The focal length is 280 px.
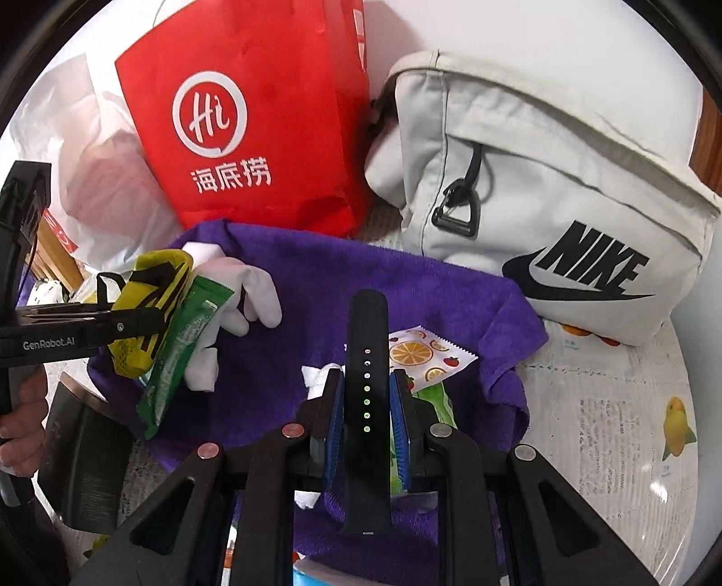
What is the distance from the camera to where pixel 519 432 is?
0.13m

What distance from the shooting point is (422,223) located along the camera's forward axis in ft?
0.65

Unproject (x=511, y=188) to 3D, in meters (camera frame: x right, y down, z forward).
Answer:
(0.091, -0.075, 0.147)

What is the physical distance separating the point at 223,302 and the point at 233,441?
9.5 centimetres

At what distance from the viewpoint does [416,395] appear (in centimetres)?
14.7

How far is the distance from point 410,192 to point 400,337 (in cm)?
11.2

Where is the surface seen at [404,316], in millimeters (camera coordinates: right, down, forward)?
(29, 8, 208)

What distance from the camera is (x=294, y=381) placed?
0.18 m

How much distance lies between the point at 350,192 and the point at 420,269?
0.306ft

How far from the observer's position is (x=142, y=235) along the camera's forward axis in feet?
0.84

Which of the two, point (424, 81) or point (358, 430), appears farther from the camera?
point (424, 81)

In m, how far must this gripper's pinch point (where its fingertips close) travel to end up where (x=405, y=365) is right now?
0.04

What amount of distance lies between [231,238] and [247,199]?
4.5cm

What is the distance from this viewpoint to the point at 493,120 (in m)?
0.13

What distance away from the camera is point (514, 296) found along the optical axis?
180mm

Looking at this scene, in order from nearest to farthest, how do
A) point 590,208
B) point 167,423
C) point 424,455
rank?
1. point 424,455
2. point 590,208
3. point 167,423

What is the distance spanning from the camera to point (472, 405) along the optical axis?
0.16 metres

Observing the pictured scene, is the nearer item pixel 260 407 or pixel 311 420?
pixel 311 420

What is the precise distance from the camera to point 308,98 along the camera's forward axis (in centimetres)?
15.6

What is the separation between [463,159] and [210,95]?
0.20 meters

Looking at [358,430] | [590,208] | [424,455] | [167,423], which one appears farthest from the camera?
[167,423]

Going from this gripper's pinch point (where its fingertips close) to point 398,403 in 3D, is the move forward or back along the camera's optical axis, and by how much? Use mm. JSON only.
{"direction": "back", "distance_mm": 35}

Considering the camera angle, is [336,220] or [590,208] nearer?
[590,208]

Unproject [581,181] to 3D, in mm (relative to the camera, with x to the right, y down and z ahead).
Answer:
(137, -80, 124)

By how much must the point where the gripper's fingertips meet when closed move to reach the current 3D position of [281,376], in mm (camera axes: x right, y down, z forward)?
(-62, 13, 58)

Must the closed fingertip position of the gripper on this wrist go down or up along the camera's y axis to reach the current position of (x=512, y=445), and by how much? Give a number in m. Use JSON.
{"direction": "down", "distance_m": 0.039}
